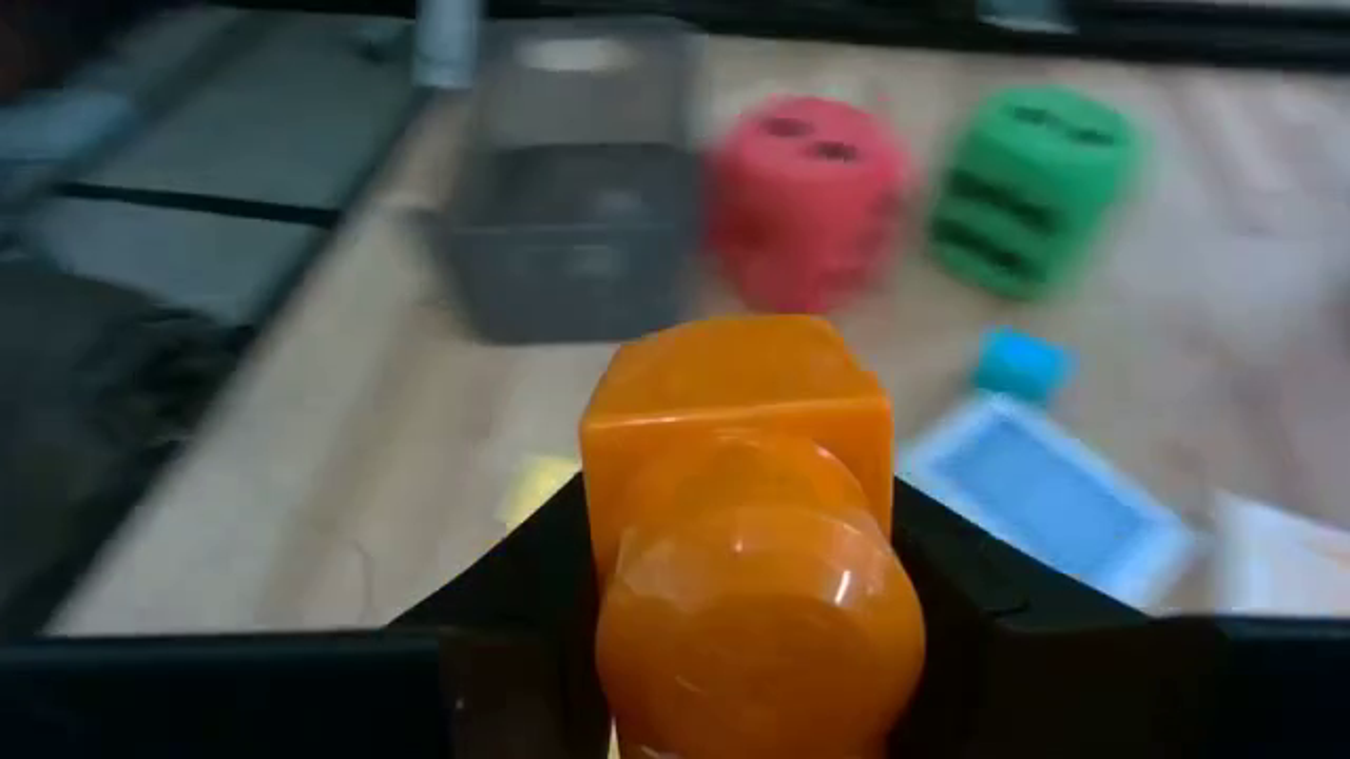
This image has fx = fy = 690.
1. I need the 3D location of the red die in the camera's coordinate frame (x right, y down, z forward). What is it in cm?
(6.3, -8.7, 30.5)
